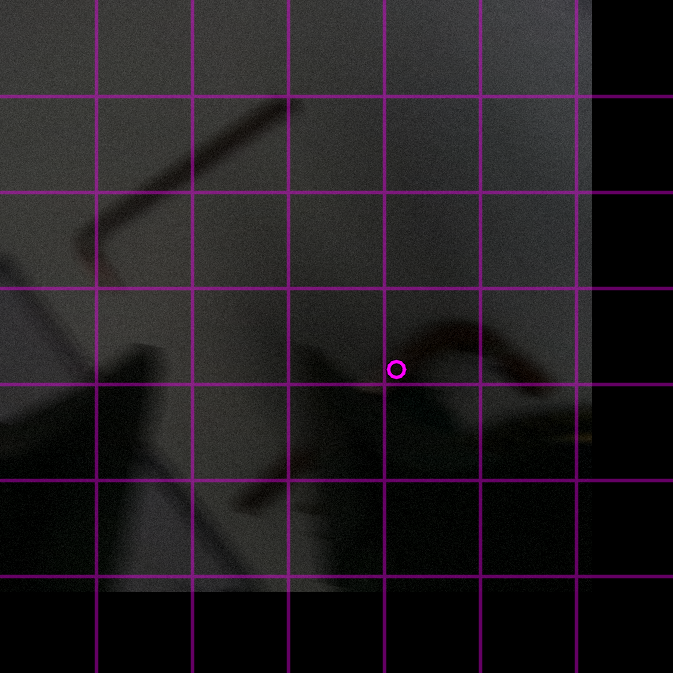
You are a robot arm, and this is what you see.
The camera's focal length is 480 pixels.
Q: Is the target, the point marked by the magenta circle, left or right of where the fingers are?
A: Right.
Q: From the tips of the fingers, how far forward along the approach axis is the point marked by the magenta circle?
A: 27 mm.
